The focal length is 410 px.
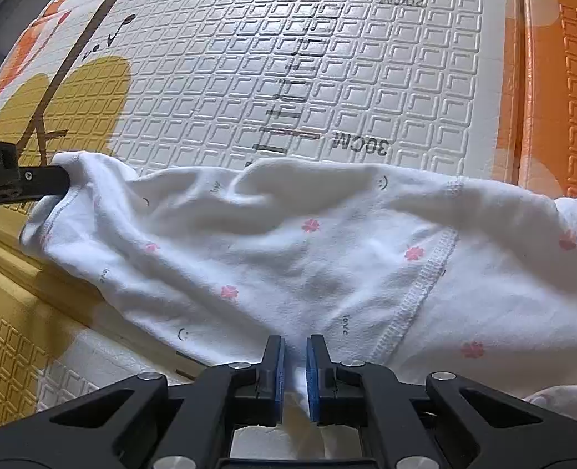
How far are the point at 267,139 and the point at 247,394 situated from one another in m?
0.144

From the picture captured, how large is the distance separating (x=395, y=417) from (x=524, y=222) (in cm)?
9.1

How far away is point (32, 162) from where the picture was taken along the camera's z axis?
0.285 metres

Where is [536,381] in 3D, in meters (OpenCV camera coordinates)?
(0.084, 0.049, 0.116)

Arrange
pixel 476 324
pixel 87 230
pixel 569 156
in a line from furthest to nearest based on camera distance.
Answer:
1. pixel 87 230
2. pixel 569 156
3. pixel 476 324

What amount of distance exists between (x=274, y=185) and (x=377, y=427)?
0.114 metres

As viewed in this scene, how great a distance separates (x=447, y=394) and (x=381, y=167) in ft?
0.316

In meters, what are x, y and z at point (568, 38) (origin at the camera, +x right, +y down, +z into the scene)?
(0.158, -0.116, 0.180)

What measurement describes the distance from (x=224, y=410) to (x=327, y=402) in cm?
2.9

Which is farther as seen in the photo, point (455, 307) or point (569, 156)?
point (569, 156)

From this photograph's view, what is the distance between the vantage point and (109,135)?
0.252m

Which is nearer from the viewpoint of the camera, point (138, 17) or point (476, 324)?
point (476, 324)

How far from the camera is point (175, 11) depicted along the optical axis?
28.7 cm

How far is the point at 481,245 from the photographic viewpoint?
0.441 ft

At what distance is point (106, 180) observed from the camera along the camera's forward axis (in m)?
0.199

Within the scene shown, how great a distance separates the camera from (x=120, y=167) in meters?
0.206

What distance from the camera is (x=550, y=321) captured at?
4.57 inches

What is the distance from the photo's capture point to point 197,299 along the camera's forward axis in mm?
161

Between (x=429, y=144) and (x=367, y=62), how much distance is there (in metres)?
0.061

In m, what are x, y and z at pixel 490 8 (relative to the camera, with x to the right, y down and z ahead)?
(0.118, -0.137, 0.200)

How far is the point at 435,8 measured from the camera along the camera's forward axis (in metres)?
0.211

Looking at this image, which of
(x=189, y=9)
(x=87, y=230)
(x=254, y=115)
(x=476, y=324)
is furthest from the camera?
(x=189, y=9)

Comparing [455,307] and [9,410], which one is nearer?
[455,307]
